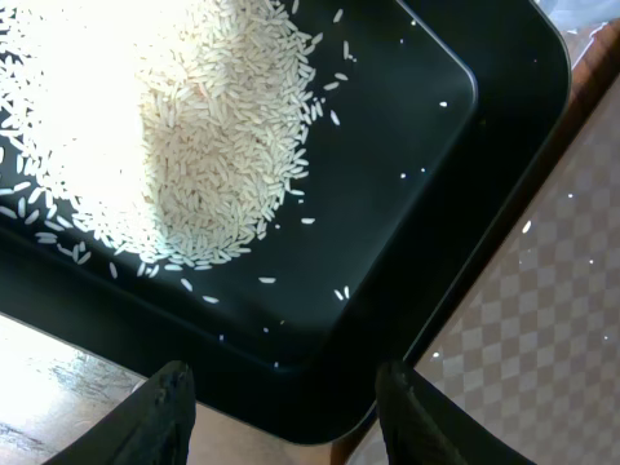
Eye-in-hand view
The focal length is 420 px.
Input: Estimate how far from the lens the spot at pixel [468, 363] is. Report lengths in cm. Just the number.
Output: 23.5
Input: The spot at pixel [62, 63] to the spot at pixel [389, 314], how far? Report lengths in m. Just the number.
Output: 0.162
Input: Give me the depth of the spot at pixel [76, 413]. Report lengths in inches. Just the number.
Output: 6.7
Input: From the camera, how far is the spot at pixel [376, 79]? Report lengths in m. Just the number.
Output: 0.186
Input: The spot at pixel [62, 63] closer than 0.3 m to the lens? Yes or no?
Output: Yes
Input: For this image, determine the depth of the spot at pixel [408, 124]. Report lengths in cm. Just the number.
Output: 19.6
